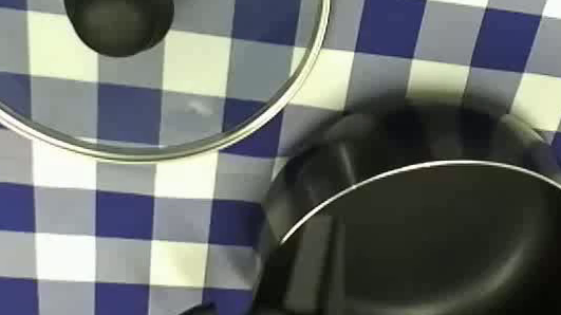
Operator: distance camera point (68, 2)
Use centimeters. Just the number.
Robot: 44.1
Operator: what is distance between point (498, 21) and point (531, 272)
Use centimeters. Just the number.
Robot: 20.8
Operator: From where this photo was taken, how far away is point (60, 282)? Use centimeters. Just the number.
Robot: 62.9
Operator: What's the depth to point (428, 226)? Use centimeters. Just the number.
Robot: 58.7
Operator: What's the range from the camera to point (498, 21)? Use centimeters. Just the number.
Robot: 49.7
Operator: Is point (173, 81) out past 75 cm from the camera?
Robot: Nope
